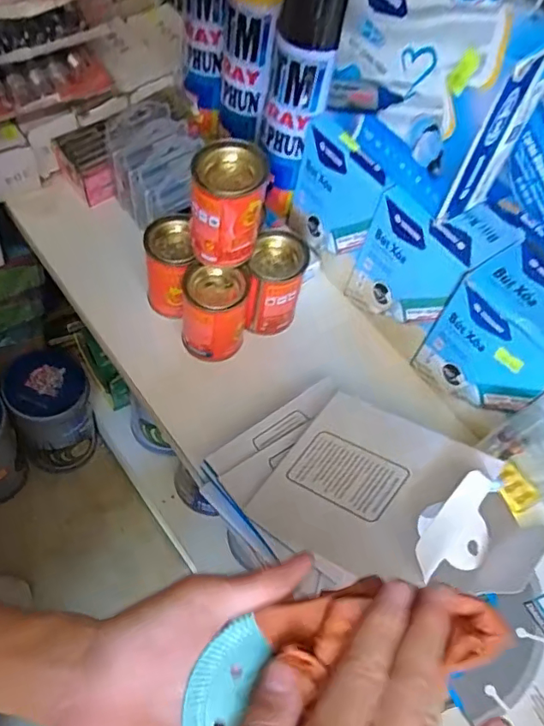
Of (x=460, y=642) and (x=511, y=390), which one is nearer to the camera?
(x=460, y=642)

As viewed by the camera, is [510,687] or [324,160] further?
[324,160]

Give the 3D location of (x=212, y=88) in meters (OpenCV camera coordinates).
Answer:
(-0.073, -0.251, 0.601)

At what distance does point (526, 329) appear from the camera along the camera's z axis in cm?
41.0

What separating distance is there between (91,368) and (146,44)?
0.37 metres

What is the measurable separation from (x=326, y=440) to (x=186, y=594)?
0.701ft

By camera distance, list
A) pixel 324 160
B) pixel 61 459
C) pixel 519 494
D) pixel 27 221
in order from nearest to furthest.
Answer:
1. pixel 519 494
2. pixel 324 160
3. pixel 27 221
4. pixel 61 459

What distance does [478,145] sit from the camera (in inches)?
15.98

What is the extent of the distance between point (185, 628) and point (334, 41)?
17.28 inches

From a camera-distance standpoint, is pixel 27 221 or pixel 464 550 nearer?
pixel 464 550

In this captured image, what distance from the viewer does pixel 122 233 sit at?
0.60m

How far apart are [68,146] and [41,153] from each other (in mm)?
29

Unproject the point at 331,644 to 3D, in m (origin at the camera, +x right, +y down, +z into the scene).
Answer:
(0.026, 0.126, 0.212)

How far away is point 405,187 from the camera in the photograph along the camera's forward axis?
461 millimetres

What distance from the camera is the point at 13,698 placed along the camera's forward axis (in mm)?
191

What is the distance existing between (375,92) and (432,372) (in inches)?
8.25

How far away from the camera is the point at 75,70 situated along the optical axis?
0.57 meters

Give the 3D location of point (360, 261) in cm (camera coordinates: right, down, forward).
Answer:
(6.7, -7.4, 52.0)

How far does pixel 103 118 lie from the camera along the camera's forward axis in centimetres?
59.0

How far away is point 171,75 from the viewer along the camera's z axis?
63.4cm

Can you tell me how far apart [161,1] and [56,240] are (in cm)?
29.3

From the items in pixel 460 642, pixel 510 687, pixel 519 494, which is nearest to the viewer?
pixel 460 642

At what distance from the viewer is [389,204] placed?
1.543 ft
